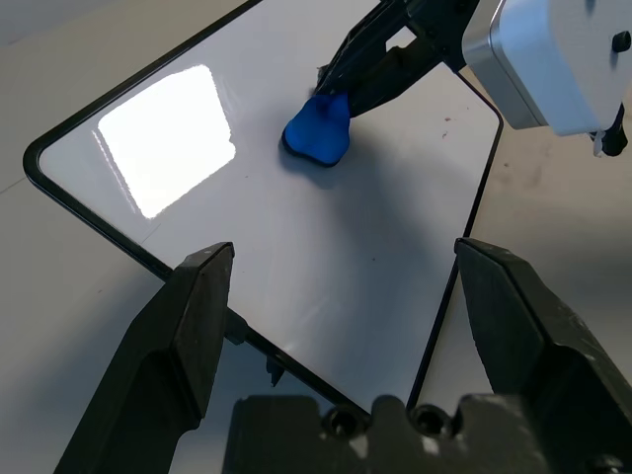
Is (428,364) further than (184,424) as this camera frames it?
Yes

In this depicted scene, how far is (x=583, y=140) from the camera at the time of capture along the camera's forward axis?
0.307 meters

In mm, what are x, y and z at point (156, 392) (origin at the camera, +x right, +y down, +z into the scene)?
(-33, 31, 79)

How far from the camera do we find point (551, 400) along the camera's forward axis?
7.8cm

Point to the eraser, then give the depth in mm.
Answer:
[318, 134], 221 mm

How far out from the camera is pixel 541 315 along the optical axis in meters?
0.080

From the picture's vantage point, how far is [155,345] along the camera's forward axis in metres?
0.078

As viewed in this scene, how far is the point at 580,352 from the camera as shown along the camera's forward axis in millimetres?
71

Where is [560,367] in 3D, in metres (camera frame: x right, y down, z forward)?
(0.047, 0.025, 0.075)

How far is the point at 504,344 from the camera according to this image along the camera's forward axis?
92 mm

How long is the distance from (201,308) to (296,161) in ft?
0.460

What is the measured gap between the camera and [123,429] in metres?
0.067

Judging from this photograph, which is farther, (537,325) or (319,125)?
(319,125)

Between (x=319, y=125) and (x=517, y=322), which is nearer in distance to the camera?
(x=517, y=322)

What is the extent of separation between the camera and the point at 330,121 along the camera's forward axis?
0.736 ft

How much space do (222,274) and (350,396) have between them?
0.333ft

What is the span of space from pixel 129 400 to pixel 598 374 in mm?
82
